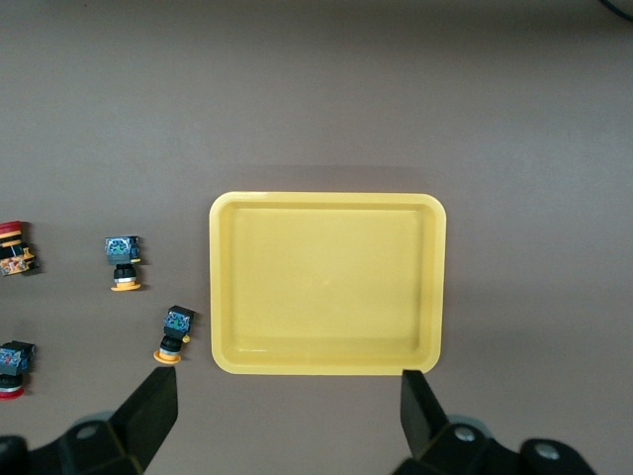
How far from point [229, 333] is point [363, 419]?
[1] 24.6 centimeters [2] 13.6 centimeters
[1]
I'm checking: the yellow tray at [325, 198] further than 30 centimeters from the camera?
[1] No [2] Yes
[2]
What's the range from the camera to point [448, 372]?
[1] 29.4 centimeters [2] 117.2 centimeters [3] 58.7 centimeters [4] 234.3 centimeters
[3]
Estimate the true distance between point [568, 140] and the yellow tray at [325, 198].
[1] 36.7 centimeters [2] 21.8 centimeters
[1]
